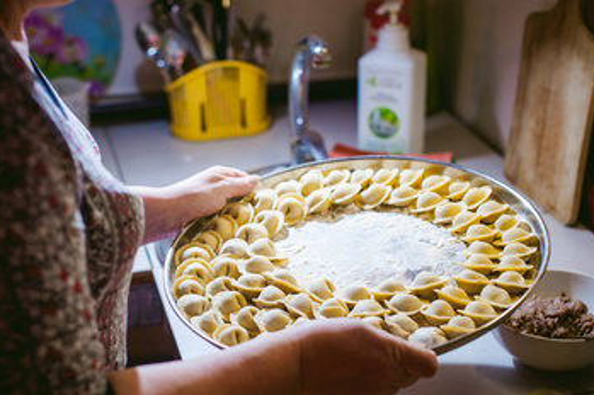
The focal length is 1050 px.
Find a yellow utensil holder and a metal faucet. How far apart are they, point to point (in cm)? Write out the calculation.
Yellow utensil holder: pixel (218, 101), depth ≈ 174.2 cm
Metal faucet: pixel (300, 101), depth ≈ 154.9 cm
Difference in the image plane ≈ 12.6 cm
Depth difference = 174.2 - 154.9 = 19.3 cm
Total distance = √(difference in the image plane² + depth difference²) = √(12.6² + 19.3²) = 23.0 cm
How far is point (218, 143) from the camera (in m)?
1.76
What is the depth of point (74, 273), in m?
0.81
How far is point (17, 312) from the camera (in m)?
0.78
